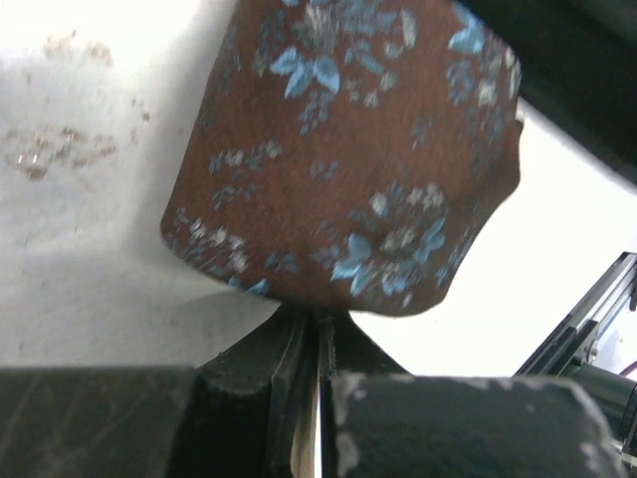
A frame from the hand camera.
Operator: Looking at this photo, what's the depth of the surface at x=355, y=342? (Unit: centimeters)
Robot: Roughly 9.2 cm.
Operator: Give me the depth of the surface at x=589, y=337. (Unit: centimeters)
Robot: Roughly 47.6 cm.
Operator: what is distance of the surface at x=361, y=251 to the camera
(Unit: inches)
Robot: 3.7 in, roughly.
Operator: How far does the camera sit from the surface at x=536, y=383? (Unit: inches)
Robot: Roughly 1.3 in.
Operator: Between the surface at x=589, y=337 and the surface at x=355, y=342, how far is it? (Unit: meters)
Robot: Estimated: 0.497 m.
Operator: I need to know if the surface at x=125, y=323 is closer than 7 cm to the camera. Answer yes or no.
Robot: No.
